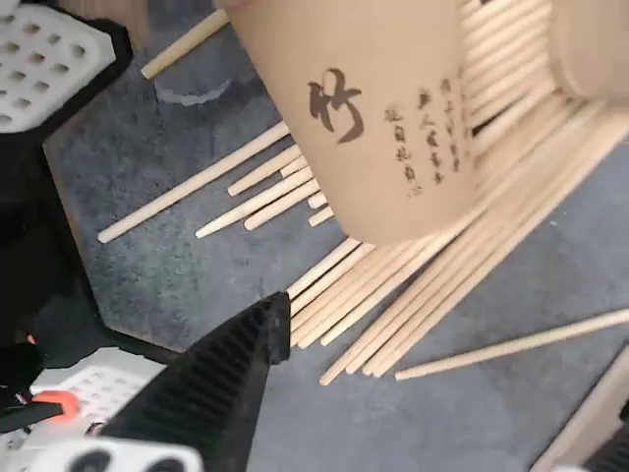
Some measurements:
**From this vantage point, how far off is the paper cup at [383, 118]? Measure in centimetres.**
12.6

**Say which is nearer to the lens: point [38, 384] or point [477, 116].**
point [477, 116]

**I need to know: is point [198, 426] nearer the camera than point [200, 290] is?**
Yes.

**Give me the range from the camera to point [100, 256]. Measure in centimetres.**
21.9

